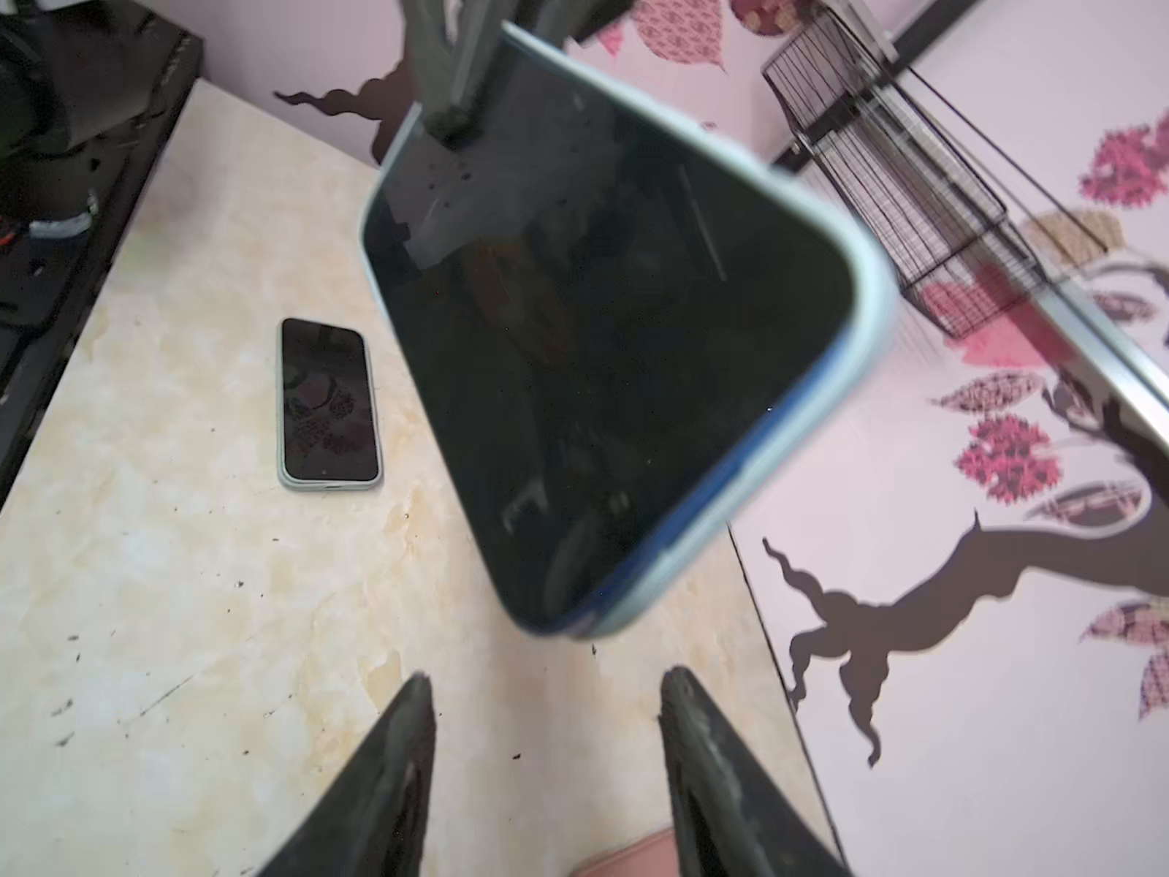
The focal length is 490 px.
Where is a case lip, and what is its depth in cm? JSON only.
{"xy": [858, 302], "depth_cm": 5.5}
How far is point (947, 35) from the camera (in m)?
0.615
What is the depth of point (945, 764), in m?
0.506
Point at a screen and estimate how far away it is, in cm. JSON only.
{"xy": [610, 342], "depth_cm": 7.9}
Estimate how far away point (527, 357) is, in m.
0.093
